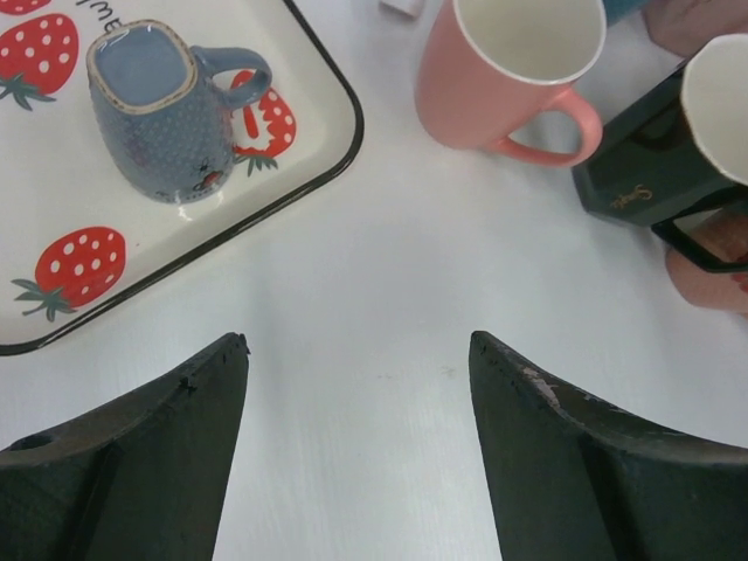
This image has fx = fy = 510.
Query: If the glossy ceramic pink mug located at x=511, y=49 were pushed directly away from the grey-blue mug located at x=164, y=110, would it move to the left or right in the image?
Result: right
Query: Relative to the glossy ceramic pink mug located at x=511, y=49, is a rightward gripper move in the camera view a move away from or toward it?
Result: toward
